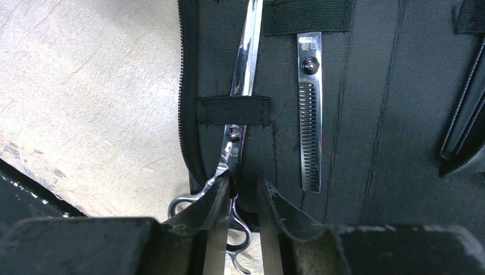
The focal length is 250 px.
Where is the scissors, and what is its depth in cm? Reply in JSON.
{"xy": [243, 78], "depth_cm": 13.2}
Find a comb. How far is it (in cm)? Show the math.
Location: (310, 75)
Endpoints: (309, 32), (313, 191)
Span in the image = sqrt((313 - 309)^2 + (191 - 32)^2) = 159 px
Actual span: about 8.6 cm
Distance = focal length * actual span / span in the image = 250 * 8.6 / 159 = 13.5 cm
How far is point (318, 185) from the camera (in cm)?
14.3
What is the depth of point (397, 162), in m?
0.13
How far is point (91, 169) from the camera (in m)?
0.17
